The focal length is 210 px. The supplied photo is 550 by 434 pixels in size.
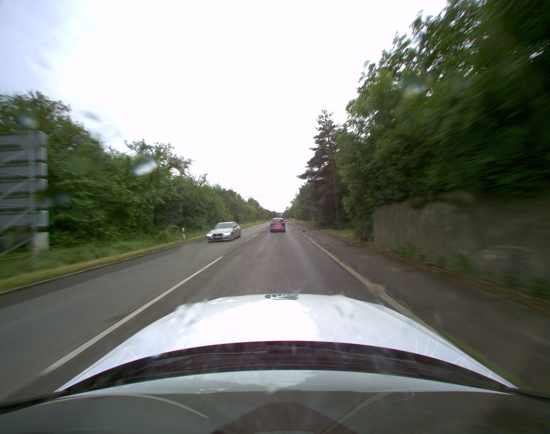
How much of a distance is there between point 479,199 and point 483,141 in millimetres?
1367

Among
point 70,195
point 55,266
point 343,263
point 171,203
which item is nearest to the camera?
point 343,263

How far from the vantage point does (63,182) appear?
10.7 metres

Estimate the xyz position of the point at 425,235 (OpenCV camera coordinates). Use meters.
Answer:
(4.21, 0.56, 5.91)

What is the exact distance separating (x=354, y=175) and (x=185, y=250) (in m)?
9.59

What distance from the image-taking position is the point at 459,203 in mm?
4835

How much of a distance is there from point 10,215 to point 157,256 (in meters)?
4.87

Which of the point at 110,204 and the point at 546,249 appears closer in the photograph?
the point at 546,249

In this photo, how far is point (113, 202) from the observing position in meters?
15.4

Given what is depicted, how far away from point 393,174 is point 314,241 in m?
6.63

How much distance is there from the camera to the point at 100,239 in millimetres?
12570

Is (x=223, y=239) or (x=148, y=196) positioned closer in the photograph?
(x=223, y=239)

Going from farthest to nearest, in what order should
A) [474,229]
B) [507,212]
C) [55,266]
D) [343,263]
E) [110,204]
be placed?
[110,204] > [55,266] > [343,263] > [474,229] > [507,212]

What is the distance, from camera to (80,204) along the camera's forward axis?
440 inches

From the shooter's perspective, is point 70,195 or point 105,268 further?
point 70,195

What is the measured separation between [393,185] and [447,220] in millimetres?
2282

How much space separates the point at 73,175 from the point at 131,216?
506 cm

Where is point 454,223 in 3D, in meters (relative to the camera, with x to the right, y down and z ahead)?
(4.22, 0.19, 4.95)

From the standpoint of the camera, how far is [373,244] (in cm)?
877

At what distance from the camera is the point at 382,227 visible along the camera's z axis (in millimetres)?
8487

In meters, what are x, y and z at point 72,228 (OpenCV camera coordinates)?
(-11.69, 0.72, 11.63)

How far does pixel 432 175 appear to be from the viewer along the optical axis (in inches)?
177

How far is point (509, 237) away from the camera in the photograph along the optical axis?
3733mm
